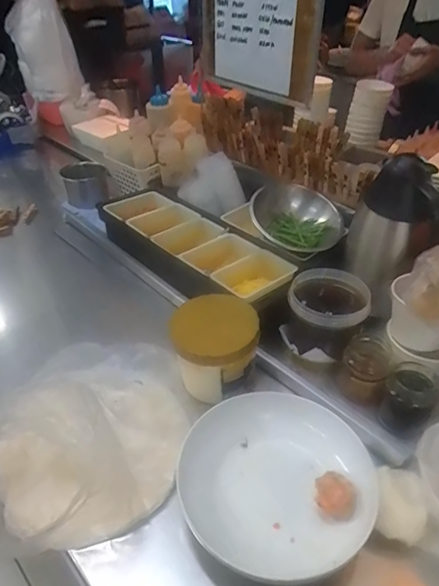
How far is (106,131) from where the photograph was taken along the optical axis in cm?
138.6

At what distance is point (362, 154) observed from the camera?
3.969ft

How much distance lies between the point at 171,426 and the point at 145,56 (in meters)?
1.733

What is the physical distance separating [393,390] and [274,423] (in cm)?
16.5

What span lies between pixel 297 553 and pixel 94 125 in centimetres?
138.5

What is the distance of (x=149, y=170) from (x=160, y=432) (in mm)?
628

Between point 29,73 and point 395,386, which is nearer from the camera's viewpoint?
point 395,386

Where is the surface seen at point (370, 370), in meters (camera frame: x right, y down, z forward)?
(0.212, 0.108, 0.614)

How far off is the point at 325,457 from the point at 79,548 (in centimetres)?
30.5

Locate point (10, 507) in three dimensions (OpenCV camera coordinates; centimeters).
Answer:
(-24.5, 25.2, 51.4)

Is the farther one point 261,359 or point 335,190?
point 335,190

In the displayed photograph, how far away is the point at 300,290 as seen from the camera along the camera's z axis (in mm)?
697

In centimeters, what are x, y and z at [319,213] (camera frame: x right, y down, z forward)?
(18.6, -14.7, 81.2)

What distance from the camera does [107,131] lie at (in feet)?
4.522

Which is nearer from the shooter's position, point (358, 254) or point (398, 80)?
point (358, 254)

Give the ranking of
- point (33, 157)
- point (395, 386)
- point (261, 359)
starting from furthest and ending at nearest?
point (33, 157)
point (261, 359)
point (395, 386)

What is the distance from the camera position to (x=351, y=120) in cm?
128.7

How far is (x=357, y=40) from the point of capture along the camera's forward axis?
1.624 meters

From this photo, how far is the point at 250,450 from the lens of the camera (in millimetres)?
562

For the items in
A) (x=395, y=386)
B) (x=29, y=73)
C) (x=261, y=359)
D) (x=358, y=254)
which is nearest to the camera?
(x=395, y=386)

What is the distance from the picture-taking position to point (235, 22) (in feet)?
2.743

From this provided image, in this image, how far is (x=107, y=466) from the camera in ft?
1.453

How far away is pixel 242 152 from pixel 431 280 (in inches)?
21.07
